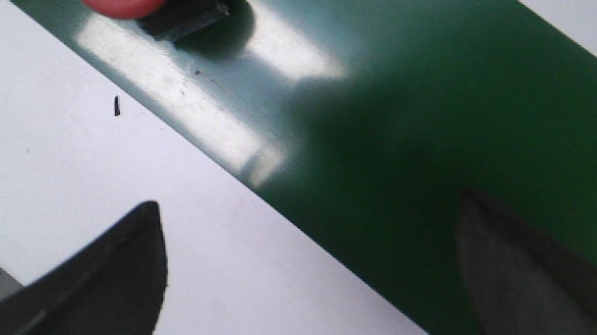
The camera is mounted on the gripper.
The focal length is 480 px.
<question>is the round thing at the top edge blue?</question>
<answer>No, it's red.</answer>
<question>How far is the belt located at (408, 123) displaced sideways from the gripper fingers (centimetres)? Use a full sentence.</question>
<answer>To be in line with the belt located at (408, 123), the fingertips should slide 4.4 cm to the right.</answer>
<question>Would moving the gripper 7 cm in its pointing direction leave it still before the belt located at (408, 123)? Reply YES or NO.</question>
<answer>YES.</answer>
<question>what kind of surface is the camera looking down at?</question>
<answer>A glossy green strip with pale borders</answer>
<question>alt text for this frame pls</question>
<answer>Wrist-camera view of dark gripper fingers over a shiny green strip, with a red and black object at the top left.</answer>
